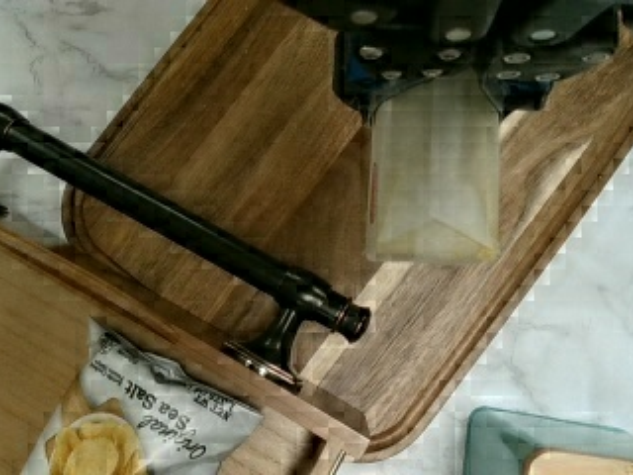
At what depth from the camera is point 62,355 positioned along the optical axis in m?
0.426

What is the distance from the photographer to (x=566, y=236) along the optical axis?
0.432 metres

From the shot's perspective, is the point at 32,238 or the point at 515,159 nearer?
the point at 32,238

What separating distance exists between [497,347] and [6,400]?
0.341 metres

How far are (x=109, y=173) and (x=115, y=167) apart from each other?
0.076m

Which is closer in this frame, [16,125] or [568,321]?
[16,125]

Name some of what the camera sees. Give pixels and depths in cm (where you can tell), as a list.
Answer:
- board [252, 127]: 44.8 cm
- butter [432, 173]

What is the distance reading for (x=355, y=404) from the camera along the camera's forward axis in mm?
420

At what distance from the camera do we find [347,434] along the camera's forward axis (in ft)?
1.034

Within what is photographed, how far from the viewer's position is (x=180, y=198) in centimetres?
44.4

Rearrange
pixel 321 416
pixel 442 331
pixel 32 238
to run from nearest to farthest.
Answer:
pixel 321 416 → pixel 32 238 → pixel 442 331

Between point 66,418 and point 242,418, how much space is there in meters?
0.105

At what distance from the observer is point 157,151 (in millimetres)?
450

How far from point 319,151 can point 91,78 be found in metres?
0.185

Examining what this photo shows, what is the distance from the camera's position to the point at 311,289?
0.356 m

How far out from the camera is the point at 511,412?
1.354ft

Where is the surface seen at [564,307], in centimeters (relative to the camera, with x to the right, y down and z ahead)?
(17.4, 4.9, 43.0)

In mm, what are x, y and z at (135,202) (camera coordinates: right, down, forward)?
(-110, -21, 369)
